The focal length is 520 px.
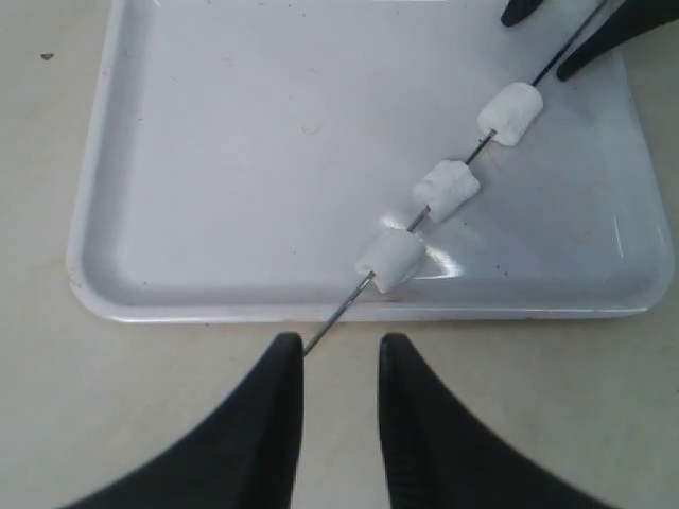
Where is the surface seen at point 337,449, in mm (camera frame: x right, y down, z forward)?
(0, 84, 202)

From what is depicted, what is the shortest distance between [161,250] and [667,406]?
21.7cm

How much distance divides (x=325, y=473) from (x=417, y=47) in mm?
206

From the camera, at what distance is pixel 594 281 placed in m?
0.23

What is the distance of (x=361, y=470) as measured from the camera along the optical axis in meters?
0.20

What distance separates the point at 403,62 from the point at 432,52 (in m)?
0.02

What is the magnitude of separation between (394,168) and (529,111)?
0.244 ft

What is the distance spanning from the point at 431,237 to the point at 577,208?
0.07 meters

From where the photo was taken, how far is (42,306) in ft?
0.72

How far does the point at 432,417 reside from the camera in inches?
3.21

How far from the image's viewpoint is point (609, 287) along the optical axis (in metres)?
0.23

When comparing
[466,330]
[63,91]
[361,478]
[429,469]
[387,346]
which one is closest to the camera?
[429,469]

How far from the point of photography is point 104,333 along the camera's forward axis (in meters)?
0.22

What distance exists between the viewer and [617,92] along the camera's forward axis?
26.4 centimetres

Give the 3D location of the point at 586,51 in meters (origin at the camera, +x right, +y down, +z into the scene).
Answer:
(0.115, -0.083, 0.243)

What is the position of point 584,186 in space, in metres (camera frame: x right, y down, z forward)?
(0.115, -0.021, 0.245)

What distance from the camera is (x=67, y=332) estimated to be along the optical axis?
0.707ft

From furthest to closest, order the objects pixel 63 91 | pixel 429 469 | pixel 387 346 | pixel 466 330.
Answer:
pixel 63 91
pixel 466 330
pixel 387 346
pixel 429 469

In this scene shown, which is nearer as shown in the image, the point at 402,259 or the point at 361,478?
the point at 361,478

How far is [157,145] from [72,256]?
64 millimetres

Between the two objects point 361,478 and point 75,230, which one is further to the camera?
point 75,230

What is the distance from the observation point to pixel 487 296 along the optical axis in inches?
8.76
